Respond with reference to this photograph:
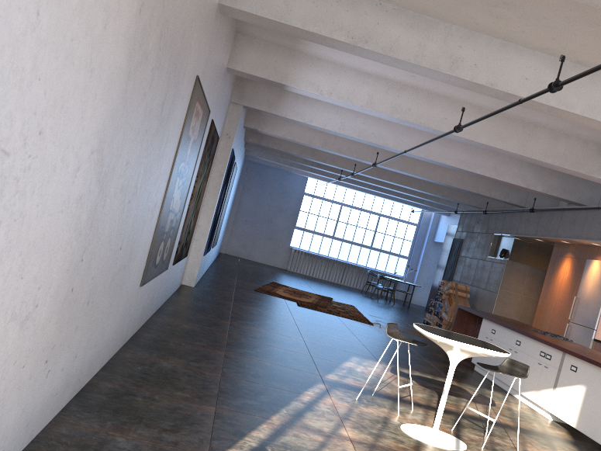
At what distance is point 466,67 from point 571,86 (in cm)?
116

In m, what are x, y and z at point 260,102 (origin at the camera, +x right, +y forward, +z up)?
(-0.74, 12.71, 2.26)

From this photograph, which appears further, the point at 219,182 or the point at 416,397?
the point at 219,182

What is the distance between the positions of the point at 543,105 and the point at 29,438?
19.2 ft

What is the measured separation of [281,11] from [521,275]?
10713mm

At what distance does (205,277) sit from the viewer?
15.0 m

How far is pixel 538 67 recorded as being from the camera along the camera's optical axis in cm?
715

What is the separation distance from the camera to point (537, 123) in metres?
10.1

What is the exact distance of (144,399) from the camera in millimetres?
5094

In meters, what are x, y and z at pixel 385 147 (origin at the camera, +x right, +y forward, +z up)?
(1.60, 12.97, 1.48)

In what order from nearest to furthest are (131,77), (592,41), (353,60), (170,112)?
(131,77)
(170,112)
(592,41)
(353,60)

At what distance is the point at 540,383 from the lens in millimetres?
9092

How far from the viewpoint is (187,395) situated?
549cm

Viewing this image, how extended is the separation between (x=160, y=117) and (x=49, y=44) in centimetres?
282

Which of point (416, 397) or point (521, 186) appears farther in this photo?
point (521, 186)

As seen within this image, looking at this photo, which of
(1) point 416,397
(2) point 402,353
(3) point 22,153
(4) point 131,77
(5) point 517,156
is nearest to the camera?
(3) point 22,153

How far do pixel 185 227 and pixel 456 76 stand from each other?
4.71m

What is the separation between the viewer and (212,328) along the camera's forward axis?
349 inches

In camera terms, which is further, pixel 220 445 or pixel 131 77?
pixel 220 445

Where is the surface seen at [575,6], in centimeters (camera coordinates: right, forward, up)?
(234, 584, 187)

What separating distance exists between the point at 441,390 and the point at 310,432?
3923 mm

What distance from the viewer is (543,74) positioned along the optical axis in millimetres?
7152

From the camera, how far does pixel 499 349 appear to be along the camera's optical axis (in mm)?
6095
